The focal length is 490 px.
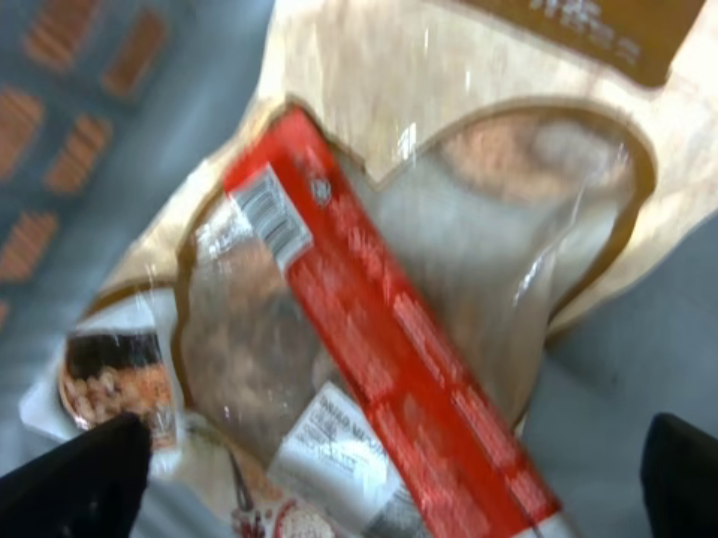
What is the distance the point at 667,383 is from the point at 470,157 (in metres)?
0.092

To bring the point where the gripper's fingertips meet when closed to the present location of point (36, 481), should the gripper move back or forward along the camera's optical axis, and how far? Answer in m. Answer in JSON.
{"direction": "back", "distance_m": 0.026}

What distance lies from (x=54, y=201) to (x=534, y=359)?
0.513ft

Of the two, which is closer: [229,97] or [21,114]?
[21,114]

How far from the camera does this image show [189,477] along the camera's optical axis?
15.1 centimetres

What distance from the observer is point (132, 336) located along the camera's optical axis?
0.500 feet

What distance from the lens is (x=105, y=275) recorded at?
0.599 feet

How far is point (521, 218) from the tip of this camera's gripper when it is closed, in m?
0.074

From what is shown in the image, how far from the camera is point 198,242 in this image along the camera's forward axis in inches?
5.71

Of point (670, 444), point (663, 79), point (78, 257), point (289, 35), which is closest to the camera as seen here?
point (670, 444)

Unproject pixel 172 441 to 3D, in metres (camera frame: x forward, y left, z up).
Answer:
(0.151, 0.056, -0.053)

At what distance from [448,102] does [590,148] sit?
4.1cm

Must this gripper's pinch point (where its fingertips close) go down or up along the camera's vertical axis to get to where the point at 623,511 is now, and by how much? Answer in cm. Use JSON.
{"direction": "down", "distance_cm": 4.3}

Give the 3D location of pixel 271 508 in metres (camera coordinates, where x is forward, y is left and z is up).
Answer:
(0.149, 0.026, -0.073)

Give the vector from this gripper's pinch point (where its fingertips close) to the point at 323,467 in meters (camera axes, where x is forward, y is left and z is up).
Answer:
(0.042, 0.015, -0.022)

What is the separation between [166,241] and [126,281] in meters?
0.018

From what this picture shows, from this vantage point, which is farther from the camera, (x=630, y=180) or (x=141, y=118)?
(x=141, y=118)

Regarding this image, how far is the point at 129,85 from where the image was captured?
149mm

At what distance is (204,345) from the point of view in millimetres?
146

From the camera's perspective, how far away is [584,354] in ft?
0.486

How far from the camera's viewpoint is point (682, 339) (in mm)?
140

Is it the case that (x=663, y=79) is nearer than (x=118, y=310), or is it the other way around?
(x=663, y=79)

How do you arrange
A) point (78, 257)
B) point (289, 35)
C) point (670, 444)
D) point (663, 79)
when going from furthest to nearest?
point (78, 257) → point (289, 35) → point (663, 79) → point (670, 444)

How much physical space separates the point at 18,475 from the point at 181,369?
0.259ft

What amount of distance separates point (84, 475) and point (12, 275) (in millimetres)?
113

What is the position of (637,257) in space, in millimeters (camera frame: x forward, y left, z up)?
(140, -83, 3)

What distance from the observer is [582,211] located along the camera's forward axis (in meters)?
0.133
